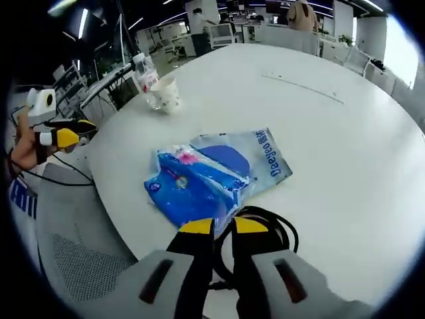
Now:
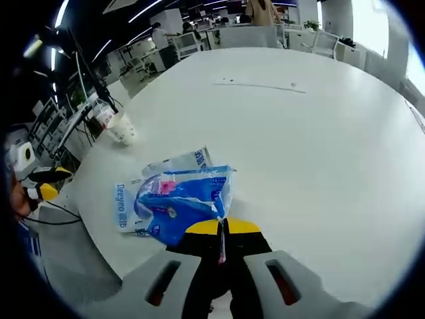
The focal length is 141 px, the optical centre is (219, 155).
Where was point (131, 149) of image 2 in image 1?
[171, 119]
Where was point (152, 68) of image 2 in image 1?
[182, 51]
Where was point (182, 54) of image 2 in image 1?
[215, 43]
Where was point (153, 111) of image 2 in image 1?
[197, 87]
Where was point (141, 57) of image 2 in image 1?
[171, 39]
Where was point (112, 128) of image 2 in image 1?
[156, 92]
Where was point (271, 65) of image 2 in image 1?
[313, 70]
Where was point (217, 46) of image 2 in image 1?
[250, 42]
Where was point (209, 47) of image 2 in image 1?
[243, 41]
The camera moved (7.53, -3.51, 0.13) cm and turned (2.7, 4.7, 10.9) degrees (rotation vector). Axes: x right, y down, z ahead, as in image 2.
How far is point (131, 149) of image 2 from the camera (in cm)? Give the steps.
Same point in image 1: (171, 119)
Lens distortion: too large to triangulate
Estimated depth: about 32.0 cm
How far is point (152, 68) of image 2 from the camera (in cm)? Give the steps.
Same point in image 1: (182, 51)
Lens distortion: too large to triangulate
Estimated depth: about 346.2 cm
